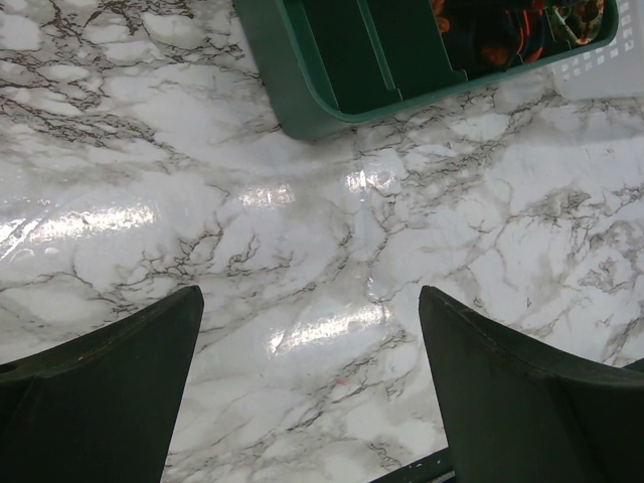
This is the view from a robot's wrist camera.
which farther point (295, 269) or point (541, 429): Point (295, 269).
dist point (295, 269) to point (459, 155): 7.6 inches.
3D distance between point (53, 118) and point (440, 348): 10.3 inches.
point (53, 118) distance from lens: 9.6 inches.
point (520, 245) camera distance: 15.8 inches.
point (440, 348) depth: 4.9 inches.
deeper of point (459, 155) and point (111, 136): Point (459, 155).
